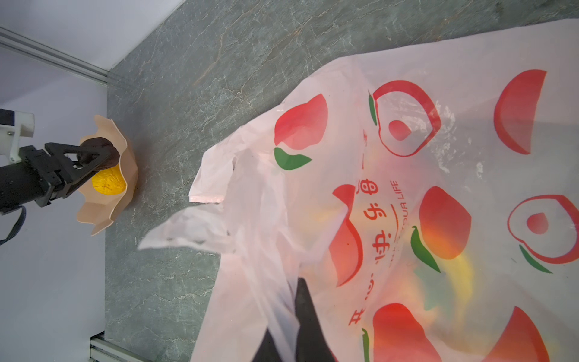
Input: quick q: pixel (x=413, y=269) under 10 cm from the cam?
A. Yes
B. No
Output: B
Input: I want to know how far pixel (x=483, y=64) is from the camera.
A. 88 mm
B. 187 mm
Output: B
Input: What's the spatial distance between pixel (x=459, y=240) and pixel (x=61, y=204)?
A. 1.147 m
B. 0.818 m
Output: B
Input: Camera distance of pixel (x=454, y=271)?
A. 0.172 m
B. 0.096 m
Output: A
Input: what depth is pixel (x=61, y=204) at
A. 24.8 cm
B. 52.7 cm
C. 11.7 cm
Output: B
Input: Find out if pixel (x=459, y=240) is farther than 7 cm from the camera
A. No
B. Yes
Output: B
